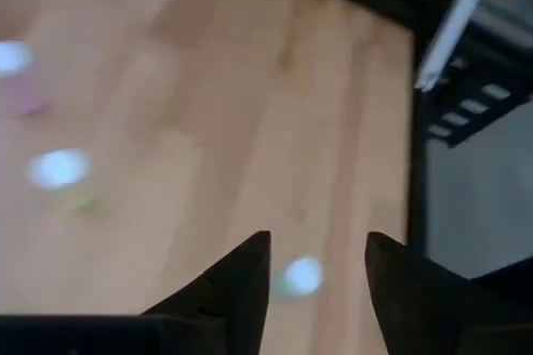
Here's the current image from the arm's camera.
Q: How much more must the gripper move forward for its fingers to be level with the small bottle near x=3, y=57? Answer in cm. Roughly is fine.
A: 17
Q: State the up/down offset of the small bottle near x=3, y=57 from the gripper's pointing line in the end effector's frame. Answer in cm. Roughly is fine.
A: 6 up
Q: For alignment with the small bottle near x=3, y=57, is a left correction of the hand required?
A: yep
